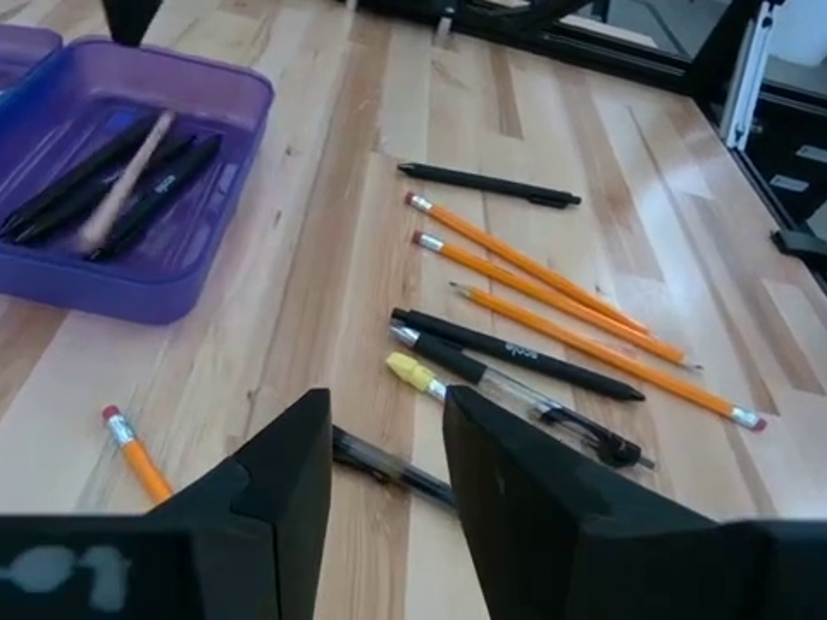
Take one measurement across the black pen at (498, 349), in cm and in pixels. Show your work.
True size ≈ 14.2 cm
Endpoints: (394, 314), (643, 398)
Apparent size = √((643 - 394)² + (398 - 314)²) = 263 px
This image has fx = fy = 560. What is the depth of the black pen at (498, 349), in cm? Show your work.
Depth = focal length × true size / apparent size = 560 × 14.2 / 263 = 30.2 cm
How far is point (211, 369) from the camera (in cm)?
26.1
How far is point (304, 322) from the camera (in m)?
0.292
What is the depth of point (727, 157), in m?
0.554
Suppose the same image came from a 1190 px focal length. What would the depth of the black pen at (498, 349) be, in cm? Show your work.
Depth = focal length × true size / apparent size = 1190 × 14.2 / 263 = 64.3 cm
